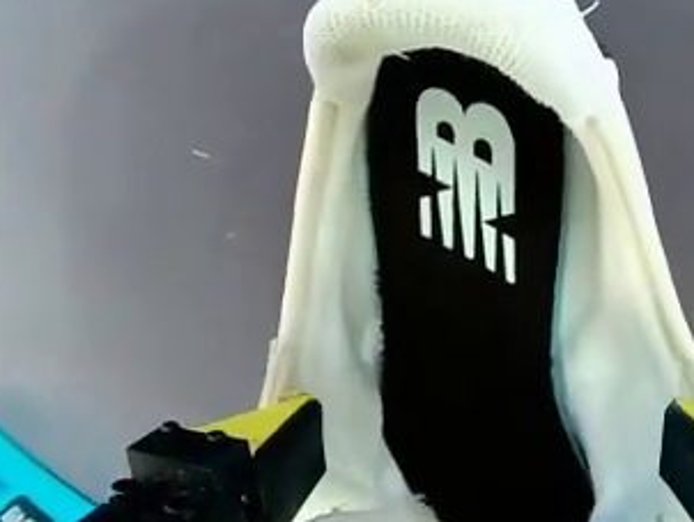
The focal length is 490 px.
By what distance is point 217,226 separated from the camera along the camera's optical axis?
8.77 inches

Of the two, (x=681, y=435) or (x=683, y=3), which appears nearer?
(x=681, y=435)

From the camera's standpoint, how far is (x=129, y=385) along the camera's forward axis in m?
0.278

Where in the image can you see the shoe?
[628,327]

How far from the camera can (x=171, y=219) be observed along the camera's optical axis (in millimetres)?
233

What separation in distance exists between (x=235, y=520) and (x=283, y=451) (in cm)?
2.2

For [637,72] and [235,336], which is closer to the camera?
[637,72]

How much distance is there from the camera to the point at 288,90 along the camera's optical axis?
195 mm

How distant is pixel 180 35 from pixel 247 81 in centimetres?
4.9

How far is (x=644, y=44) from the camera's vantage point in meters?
0.140

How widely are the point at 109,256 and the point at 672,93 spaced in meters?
0.288

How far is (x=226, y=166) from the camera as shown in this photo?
214 mm

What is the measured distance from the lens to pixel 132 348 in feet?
0.878

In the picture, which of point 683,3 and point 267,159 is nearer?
point 683,3

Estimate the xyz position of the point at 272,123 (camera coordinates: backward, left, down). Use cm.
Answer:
(-20.1, 3.4, -5.7)

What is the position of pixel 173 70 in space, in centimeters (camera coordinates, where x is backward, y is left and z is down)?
(-21.4, 9.0, -8.7)

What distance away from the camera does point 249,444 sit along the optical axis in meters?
0.085

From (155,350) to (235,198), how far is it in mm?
108
